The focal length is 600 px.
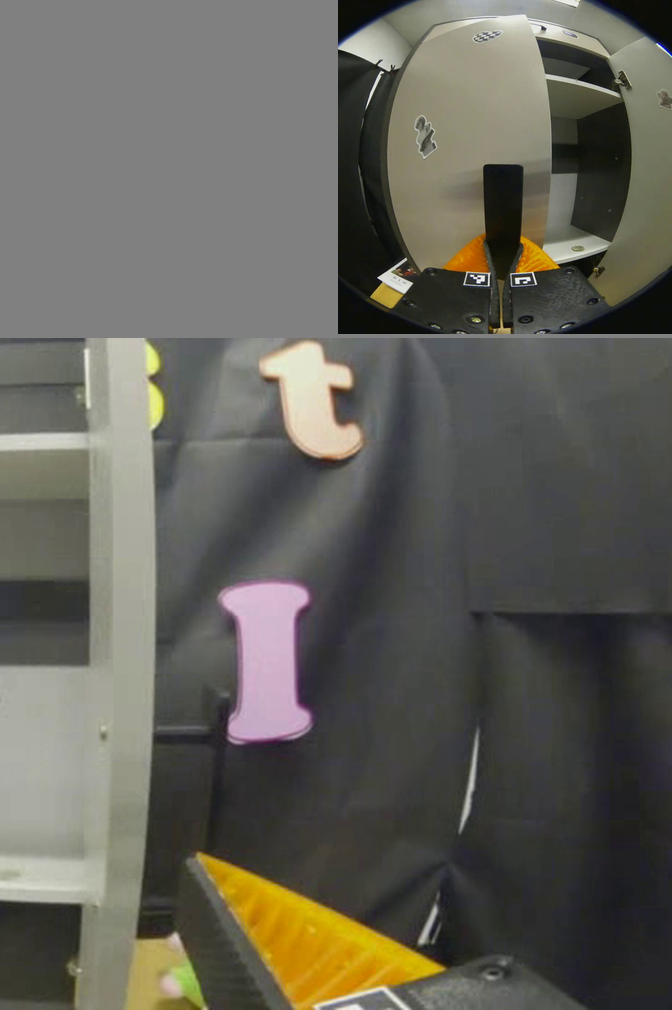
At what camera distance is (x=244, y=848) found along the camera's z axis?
3.625 ft

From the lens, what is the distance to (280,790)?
3.666 feet

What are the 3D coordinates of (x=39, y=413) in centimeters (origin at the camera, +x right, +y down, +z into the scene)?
(-35.1, -39.3, 62.3)

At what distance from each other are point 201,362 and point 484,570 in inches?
28.16

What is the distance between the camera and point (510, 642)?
3.746 ft

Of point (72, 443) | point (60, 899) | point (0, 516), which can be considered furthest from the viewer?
point (0, 516)

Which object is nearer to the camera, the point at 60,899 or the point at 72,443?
the point at 72,443

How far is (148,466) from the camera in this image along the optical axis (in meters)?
0.194

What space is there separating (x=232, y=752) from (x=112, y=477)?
0.913m

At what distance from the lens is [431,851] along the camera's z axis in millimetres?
1280

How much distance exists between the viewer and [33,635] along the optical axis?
0.715m

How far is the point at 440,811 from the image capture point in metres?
1.267

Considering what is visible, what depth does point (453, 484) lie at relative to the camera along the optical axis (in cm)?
121.2

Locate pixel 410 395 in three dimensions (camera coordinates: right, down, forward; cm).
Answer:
(23.2, -65.7, 117.9)

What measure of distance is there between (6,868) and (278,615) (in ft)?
2.227

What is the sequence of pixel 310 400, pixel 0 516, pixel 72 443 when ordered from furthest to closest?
pixel 310 400 > pixel 0 516 > pixel 72 443

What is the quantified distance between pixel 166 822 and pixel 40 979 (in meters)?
0.434

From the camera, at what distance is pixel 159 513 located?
3.152ft

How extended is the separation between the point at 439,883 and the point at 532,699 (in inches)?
20.43

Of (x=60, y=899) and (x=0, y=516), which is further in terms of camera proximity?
(x=0, y=516)

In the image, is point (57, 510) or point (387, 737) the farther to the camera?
point (387, 737)

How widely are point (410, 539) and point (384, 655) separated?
26.1 cm

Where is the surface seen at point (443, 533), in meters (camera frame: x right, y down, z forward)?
(0.245, -0.310, 1.202)
